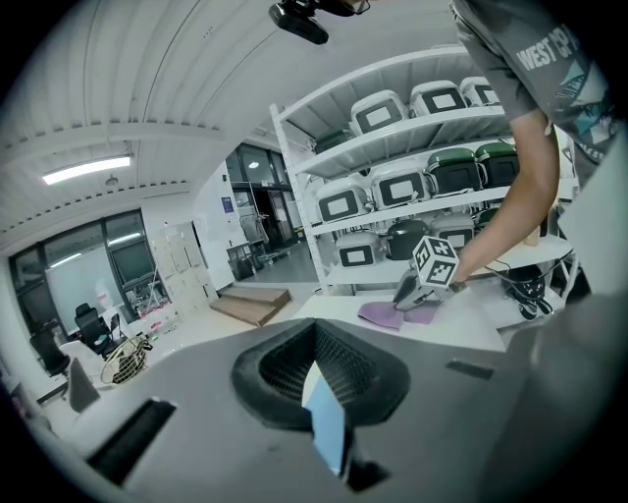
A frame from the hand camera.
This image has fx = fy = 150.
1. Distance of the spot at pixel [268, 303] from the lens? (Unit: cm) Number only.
201.2
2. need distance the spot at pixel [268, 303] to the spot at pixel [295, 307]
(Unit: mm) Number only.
401
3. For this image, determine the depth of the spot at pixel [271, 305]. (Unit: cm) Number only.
199.0
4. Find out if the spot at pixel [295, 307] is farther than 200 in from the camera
No.
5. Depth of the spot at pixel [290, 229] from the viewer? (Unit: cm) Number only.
623.1
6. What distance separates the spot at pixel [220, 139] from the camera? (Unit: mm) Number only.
1719
